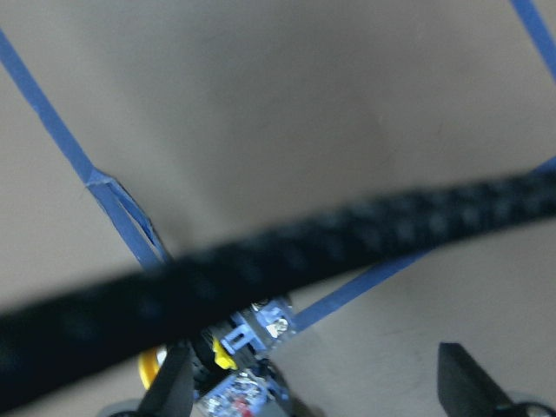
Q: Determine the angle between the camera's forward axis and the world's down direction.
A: roughly 7 deg
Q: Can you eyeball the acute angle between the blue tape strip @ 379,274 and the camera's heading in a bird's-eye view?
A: roughly 57 deg
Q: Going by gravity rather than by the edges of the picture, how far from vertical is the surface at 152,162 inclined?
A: roughly 90 deg
